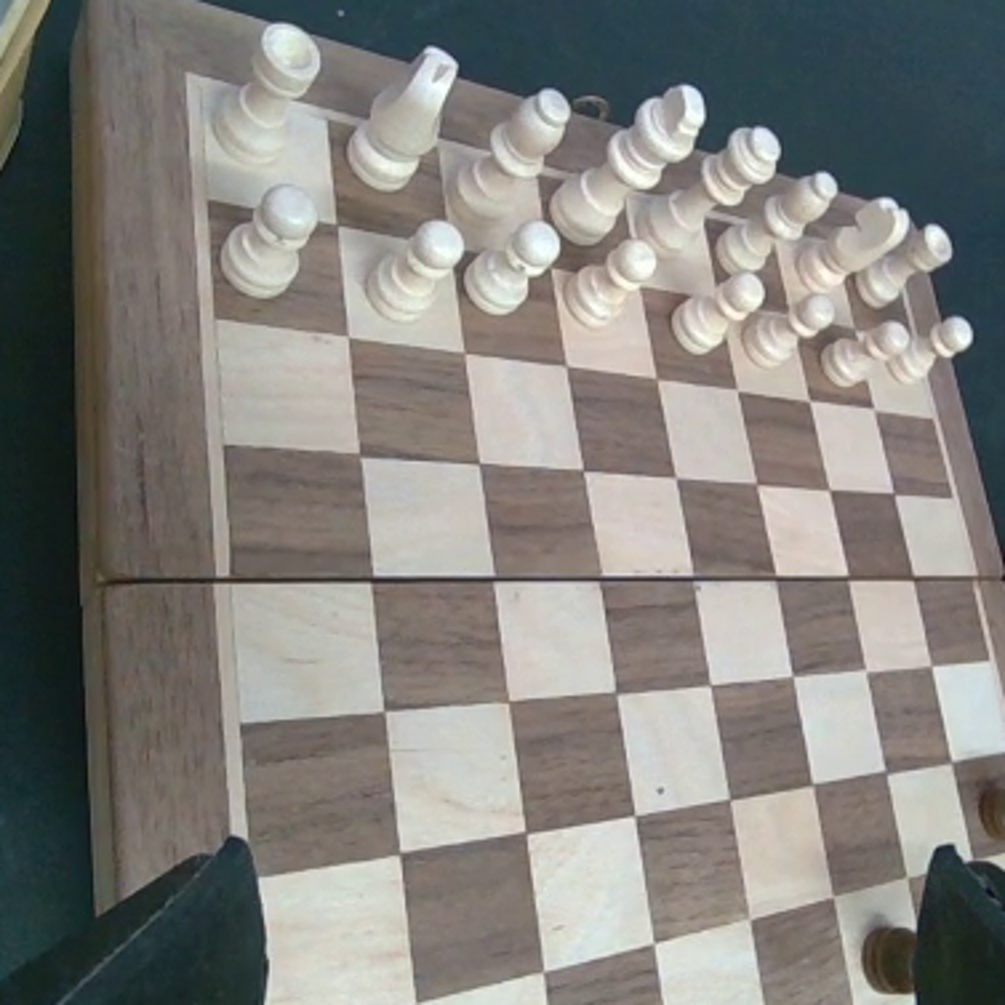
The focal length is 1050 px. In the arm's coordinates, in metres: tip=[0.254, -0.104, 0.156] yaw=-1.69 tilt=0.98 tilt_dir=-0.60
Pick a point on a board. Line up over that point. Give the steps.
Board: pixel (587, 659)
Where the gripper would land: (216, 940)
Offset right in the picture: about 0.080 m
Offset up in the picture: about 0.066 m
Picture right, in the arm's axes = (cos(yaw), sin(yaw)) = (cos(-1.69), sin(-1.69)) = (-0.119, -0.993)
Picture up, in the arm's axes = (-sin(yaw), cos(yaw)) = (0.993, -0.119)
Move = offset right * picture right + offset up * picture up = 0.080 * (-0.119, -0.993) + 0.066 * (0.993, -0.119) = (0.056, -0.087) m
Goal = tip + move = (0.254, -0.104) + (0.056, -0.087) = (0.310, -0.191) m
Distance to move = sqrt(0.056^2 + (-0.087)^2) = 0.103 m
Already lined up (within 0.02 m)? 0.103 >= 0.02, so no
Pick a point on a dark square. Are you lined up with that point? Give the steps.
Dark square: pixel (467, 891)
Where the gripper would land: (216, 940)
Offset right in the picture: about 0.052 m
Offset up in the picture: about 0.011 m
Picture right, in the arm's axes = (cos(yaw), sin(yaw)) = (cos(-1.69), sin(-1.69)) = (-0.119, -0.993)
Picture up, in the arm's axes = (-sin(yaw), cos(yaw)) = (0.993, -0.119)
Move = offset right * picture right + offset up * picture up = 0.052 * (-0.119, -0.993) + 0.011 * (0.993, -0.119) = (0.005, -0.053) m
Goal = tip + move = (0.254, -0.104) + (0.005, -0.053) = (0.259, -0.157) m
Distance to move = sqrt(0.005^2 + (-0.053)^2) = 0.053 m
Lined up (within 0.02 m)? 0.053 >= 0.02, so no
